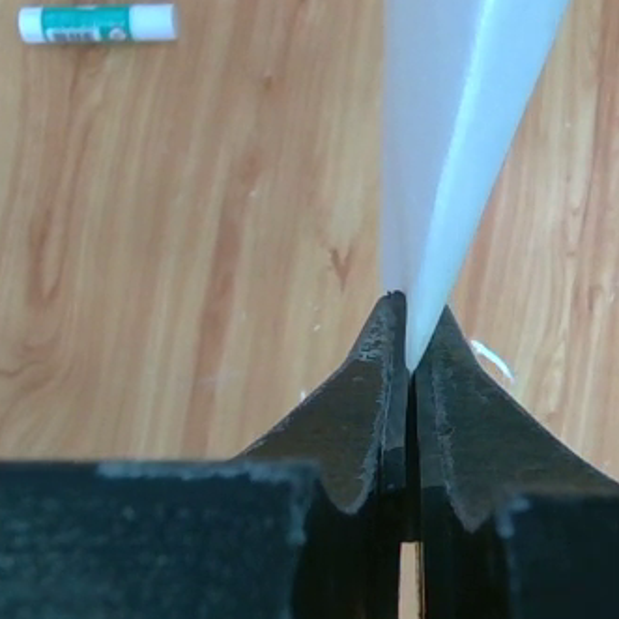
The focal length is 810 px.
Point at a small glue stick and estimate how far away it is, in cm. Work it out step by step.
Position in the image: (94, 25)
Edge pixels: (19, 25), (174, 22)
Apparent size = √((174 - 19)² + (25 - 22)²) = 155 px
True size ≈ 8.3 cm
Distance from the camera = focal length · true size / apparent size = 810 · 8.3 / 155 = 43.4 cm
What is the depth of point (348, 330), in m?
0.45
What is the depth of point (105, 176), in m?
0.45
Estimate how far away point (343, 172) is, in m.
0.46
